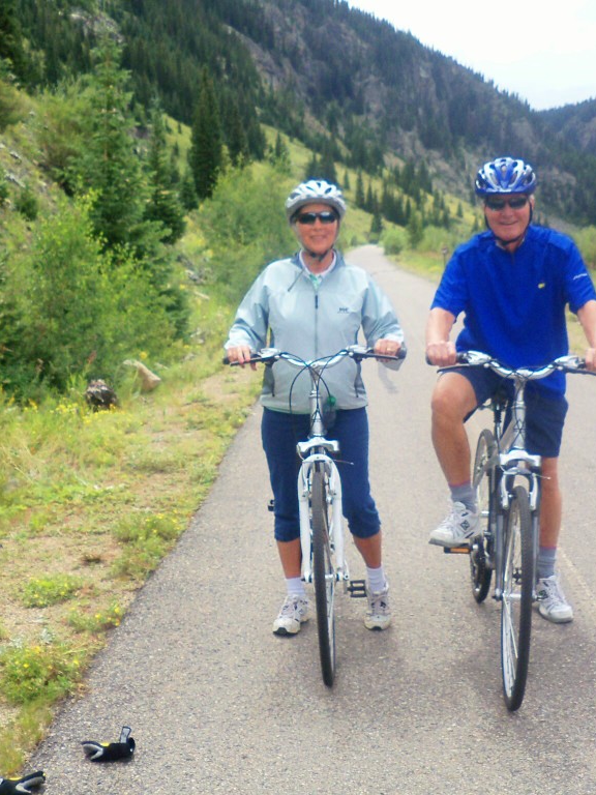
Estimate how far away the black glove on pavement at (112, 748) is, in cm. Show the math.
Opposite edges: (86, 758), (134, 739)
Real size ≈ 20.5 cm
Apparent size = √((134 - 86)² + (758 - 739)²) = 52 px
Focal length ≈ 690 px
Depth = focal length · real size / apparent size = 690 · 20.5 / 52 = 272.0 cm
